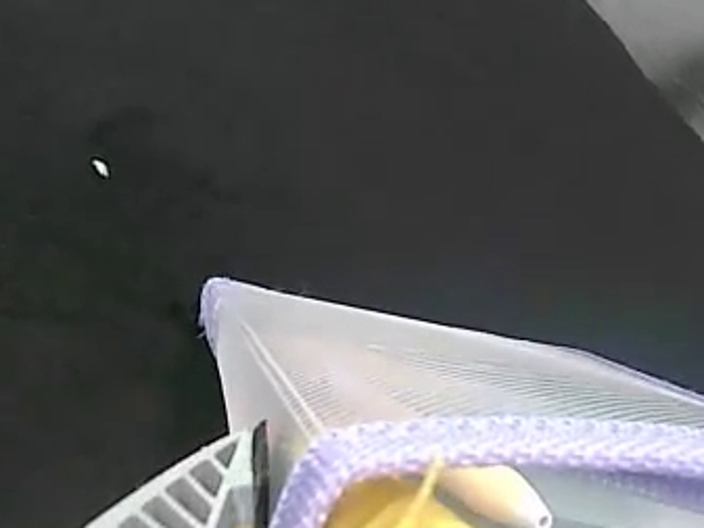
Query: Is the surface at (427, 243) nearer than 0.17 m to the camera or not? (yes/no)
Result: No
Query: the depth at the surface at (402, 94)? (in meters)
Result: 0.373 m
Query: Tell me if the surface at (673, 355) is farther away than the surface at (53, 264). (yes/no)
Result: Yes
Query: Which is the closer of the two, the surface at (61, 445) or the surface at (320, 65)?
Result: The surface at (61, 445)
Query: Find the depth of the surface at (402, 197). (in meters)
Result: 0.354 m
